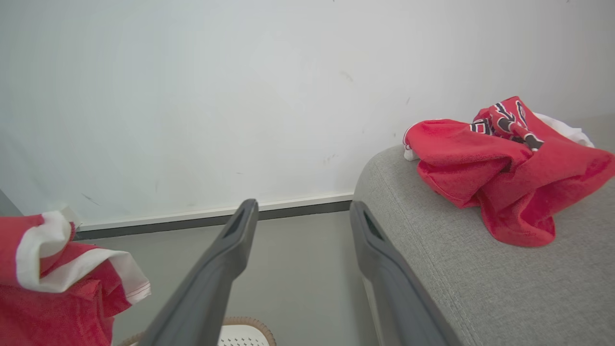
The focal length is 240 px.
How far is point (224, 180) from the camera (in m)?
0.759
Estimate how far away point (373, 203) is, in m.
0.377
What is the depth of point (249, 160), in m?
0.721
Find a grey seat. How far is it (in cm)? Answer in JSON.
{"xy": [520, 296], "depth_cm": 18.0}
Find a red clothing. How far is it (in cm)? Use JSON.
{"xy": [494, 171], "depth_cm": 20.5}
